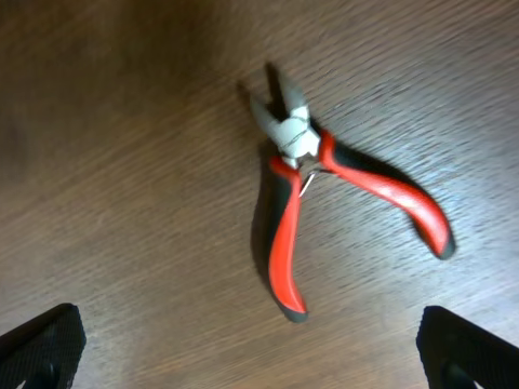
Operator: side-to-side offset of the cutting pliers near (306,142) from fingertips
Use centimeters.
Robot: 2.2 cm right, roughly.
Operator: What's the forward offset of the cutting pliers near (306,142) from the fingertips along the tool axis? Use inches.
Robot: 2.1 in.
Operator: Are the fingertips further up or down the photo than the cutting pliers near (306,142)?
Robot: The fingertips are further down in the photo.
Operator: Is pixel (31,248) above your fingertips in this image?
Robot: Yes.
